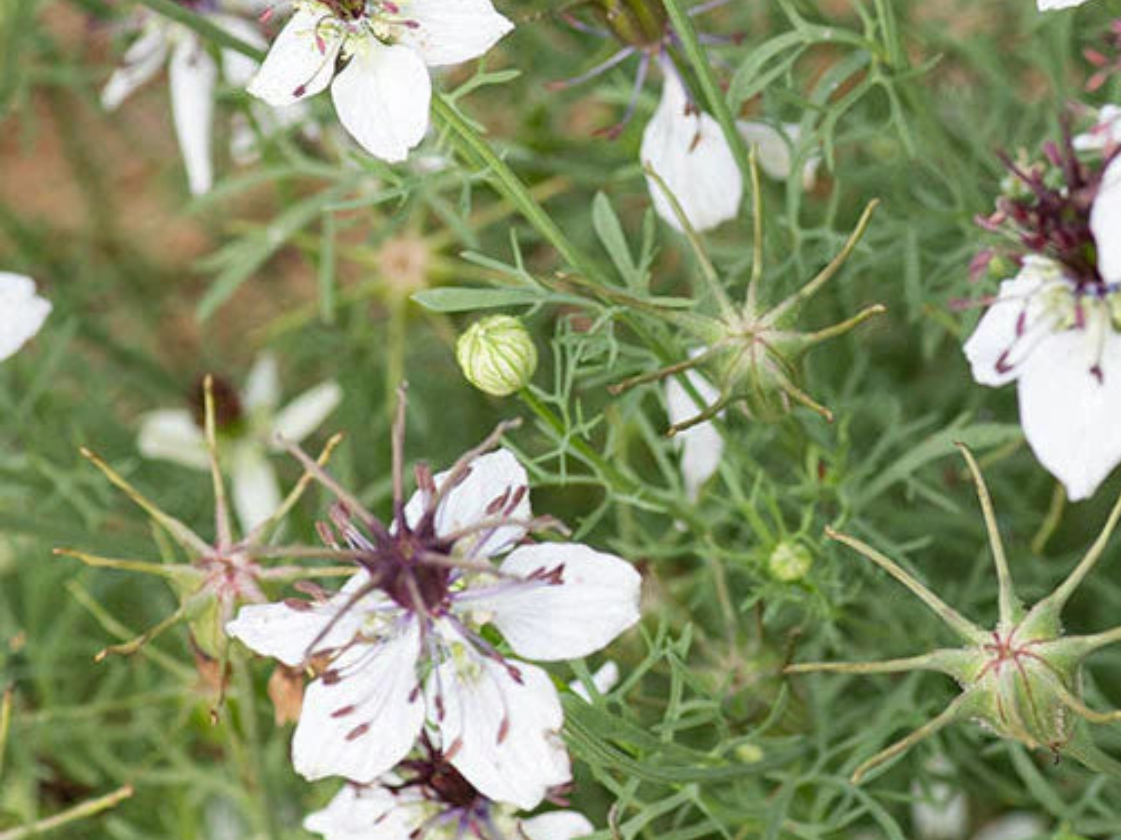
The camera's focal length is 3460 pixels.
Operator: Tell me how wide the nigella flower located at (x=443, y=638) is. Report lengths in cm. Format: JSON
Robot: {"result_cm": 3.8}
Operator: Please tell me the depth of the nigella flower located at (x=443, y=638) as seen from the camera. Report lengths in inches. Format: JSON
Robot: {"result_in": 13.0}
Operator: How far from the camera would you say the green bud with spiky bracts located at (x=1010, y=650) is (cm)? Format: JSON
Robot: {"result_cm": 32.5}
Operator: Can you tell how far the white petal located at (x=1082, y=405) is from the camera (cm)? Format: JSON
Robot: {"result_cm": 31.4}
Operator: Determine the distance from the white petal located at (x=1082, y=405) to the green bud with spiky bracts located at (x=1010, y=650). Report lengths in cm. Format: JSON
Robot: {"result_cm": 2.7}
